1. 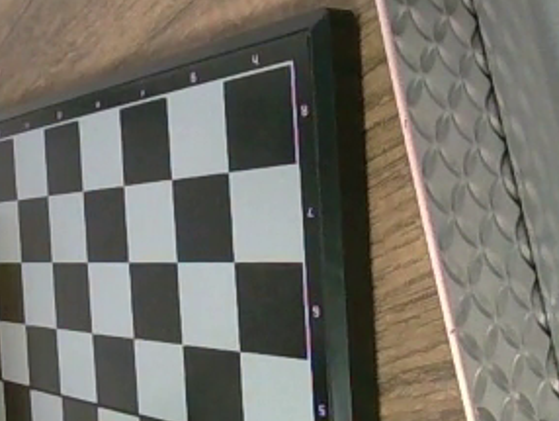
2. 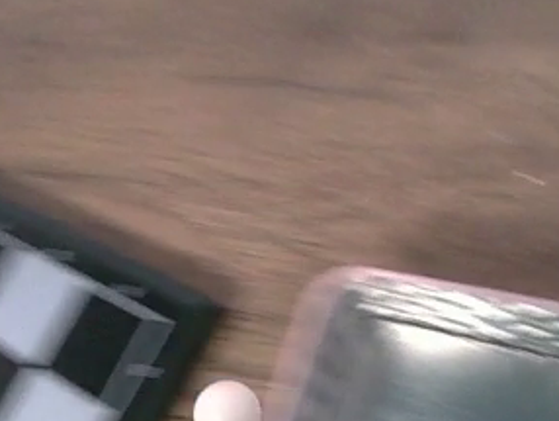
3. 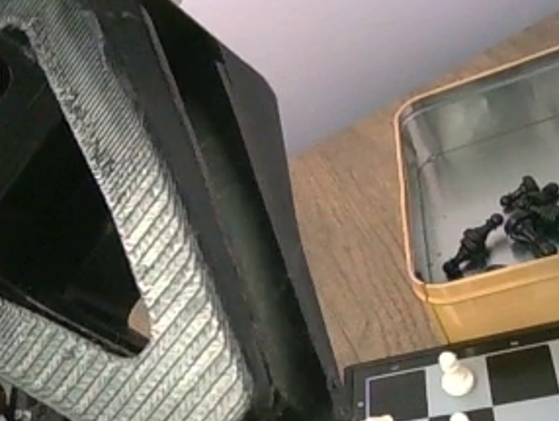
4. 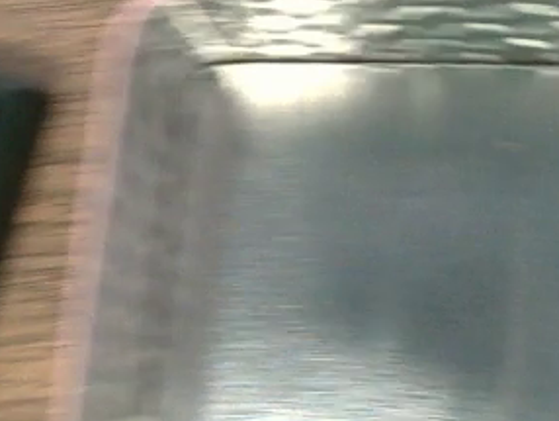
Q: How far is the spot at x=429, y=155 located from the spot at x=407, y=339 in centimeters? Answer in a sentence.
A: A string stretched from the spot at x=429, y=155 to the spot at x=407, y=339 would measure 4.4 centimeters.
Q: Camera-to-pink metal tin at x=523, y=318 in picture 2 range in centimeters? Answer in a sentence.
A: The camera is separated from the pink metal tin at x=523, y=318 in picture 2 by 19.1 centimeters.
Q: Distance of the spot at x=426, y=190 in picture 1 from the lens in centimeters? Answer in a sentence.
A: The depth of the spot at x=426, y=190 in picture 1 is 17.8 centimeters.
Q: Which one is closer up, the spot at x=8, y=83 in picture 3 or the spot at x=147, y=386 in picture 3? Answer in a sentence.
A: Of the spot at x=8, y=83 in picture 3 and the spot at x=147, y=386 in picture 3, nearest the camera position is the spot at x=147, y=386 in picture 3.
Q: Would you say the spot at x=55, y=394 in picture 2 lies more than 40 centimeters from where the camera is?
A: no
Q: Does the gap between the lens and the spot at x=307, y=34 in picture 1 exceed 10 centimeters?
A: yes
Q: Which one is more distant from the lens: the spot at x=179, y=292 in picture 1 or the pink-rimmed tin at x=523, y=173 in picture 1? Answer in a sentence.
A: Of the pair the spot at x=179, y=292 in picture 1 and the pink-rimmed tin at x=523, y=173 in picture 1, the one farther out is the spot at x=179, y=292 in picture 1.
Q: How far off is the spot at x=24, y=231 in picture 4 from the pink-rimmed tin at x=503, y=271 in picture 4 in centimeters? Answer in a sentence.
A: The real-world distance between the pink-rimmed tin at x=503, y=271 in picture 4 and the spot at x=24, y=231 in picture 4 is approximately 12.7 centimeters.
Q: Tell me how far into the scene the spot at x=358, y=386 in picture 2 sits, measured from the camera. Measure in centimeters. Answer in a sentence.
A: The distance between the lens and the spot at x=358, y=386 in picture 2 is 22.6 centimeters.
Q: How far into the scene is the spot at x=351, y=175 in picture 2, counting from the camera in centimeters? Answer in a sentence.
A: The camera is separated from the spot at x=351, y=175 in picture 2 by 26.0 centimeters.
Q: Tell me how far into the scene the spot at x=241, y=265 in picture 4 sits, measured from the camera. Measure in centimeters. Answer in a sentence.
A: Relative to the camera, the spot at x=241, y=265 in picture 4 sits at a depth of 19.2 centimeters.
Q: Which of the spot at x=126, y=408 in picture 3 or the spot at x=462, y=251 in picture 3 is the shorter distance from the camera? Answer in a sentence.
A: Depth-wise, of the spot at x=126, y=408 in picture 3 and the spot at x=462, y=251 in picture 3, the nearer is the spot at x=126, y=408 in picture 3.
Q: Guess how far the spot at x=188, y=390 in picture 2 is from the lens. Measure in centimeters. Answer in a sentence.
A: The camera sees the spot at x=188, y=390 in picture 2 at a depth of 24.2 centimeters.
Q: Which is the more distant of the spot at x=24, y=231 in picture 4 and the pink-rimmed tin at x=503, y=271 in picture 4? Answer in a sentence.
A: Out of the spot at x=24, y=231 in picture 4 and the pink-rimmed tin at x=503, y=271 in picture 4, the one further from the camera is the spot at x=24, y=231 in picture 4.
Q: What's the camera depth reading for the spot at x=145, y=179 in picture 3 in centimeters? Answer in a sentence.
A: The distance between the camera and the spot at x=145, y=179 in picture 3 comes out to 9.0 centimeters.
